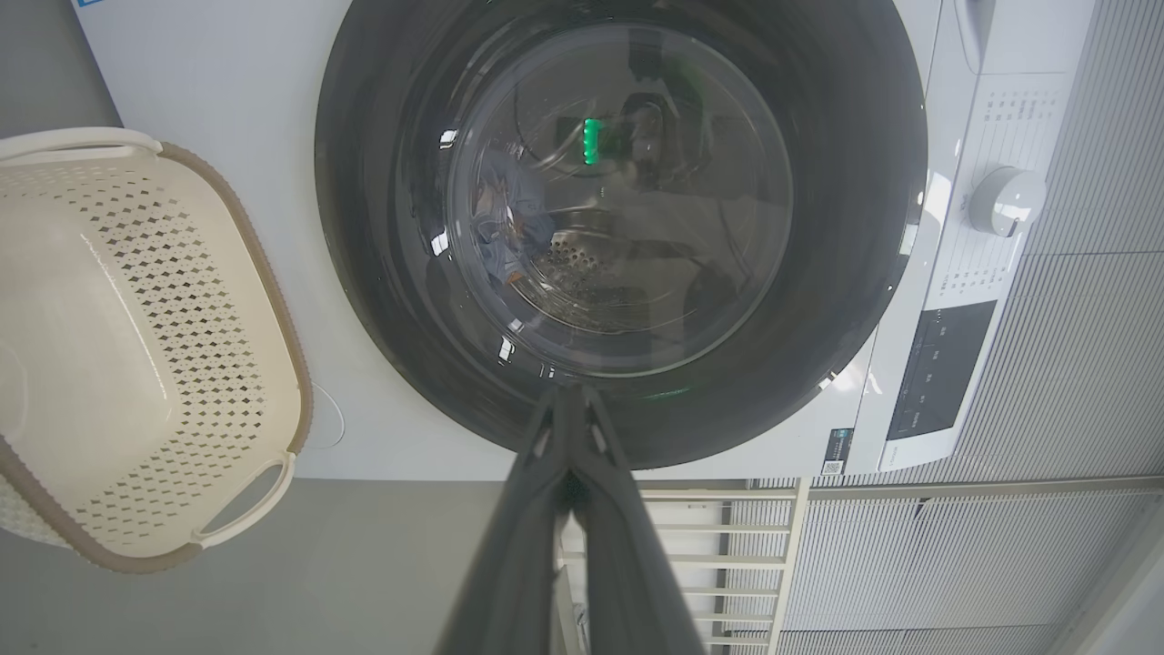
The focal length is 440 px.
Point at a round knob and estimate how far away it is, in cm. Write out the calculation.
Pixel: (1008, 198)
Opposite edges: (999, 236), (1015, 168)
Span in pixels = √((1015 − 999)² + (236 − 168)²) = 70 px
True span ≈ 5.6 cm
Depth = focal length × true span / span in pixels = 440 × 5.6 / 70 = 35.2 cm
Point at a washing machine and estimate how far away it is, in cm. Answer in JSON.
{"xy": [620, 196], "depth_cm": 38.1}
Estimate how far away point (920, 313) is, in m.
0.39
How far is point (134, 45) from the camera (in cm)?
33.6
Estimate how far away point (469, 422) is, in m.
0.42
